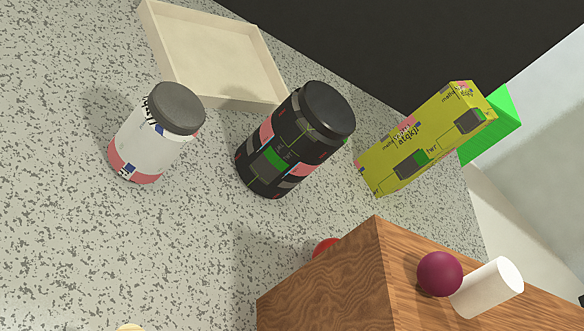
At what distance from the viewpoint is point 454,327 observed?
20.67 inches

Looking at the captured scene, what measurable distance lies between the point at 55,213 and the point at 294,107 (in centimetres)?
28.0

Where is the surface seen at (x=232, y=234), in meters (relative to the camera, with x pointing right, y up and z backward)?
(-0.069, -0.080, -0.689)

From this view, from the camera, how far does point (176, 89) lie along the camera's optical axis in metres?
0.604

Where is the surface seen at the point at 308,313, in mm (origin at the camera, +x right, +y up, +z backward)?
(16, -141, -571)

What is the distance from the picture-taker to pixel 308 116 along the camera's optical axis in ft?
2.203

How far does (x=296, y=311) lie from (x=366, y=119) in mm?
530

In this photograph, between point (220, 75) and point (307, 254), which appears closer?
point (307, 254)

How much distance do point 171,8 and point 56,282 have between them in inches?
17.67

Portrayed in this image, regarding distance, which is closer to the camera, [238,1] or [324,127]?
[324,127]

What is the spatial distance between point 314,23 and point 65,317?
0.725 m

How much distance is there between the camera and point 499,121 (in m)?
1.753

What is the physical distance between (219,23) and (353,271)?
50.4cm

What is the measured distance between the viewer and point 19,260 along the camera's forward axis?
20.23 inches

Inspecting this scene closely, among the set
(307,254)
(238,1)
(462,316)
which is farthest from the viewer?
(238,1)

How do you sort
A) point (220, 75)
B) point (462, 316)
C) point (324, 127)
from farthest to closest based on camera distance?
point (220, 75)
point (324, 127)
point (462, 316)

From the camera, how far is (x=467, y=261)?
60.6cm

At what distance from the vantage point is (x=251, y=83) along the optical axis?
0.884 m

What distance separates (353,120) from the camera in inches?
28.05

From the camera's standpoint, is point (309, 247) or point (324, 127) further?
point (309, 247)

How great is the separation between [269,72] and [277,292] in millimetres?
403

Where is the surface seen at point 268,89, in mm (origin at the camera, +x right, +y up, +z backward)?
(-36, 114, -901)

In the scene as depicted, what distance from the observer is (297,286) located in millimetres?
603
